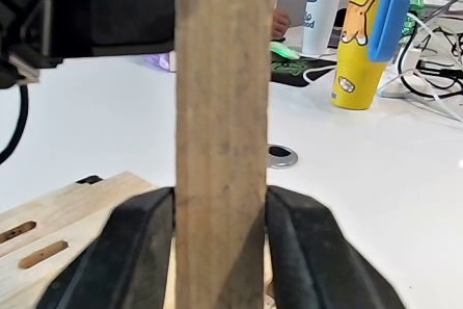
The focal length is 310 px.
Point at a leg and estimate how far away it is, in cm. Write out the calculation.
Location: (223, 117)
Edges: (177, 164), (265, 165)
Span in pixels = √((265 - 177)² + (165 - 164)²) = 88 px
Physical span ≈ 2.5 cm
Distance = focal length × physical span / span in pixels = 310 × 2.5 / 88 = 8.8 cm
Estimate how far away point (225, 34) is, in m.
0.087
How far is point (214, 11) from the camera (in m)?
0.086
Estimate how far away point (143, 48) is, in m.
0.112
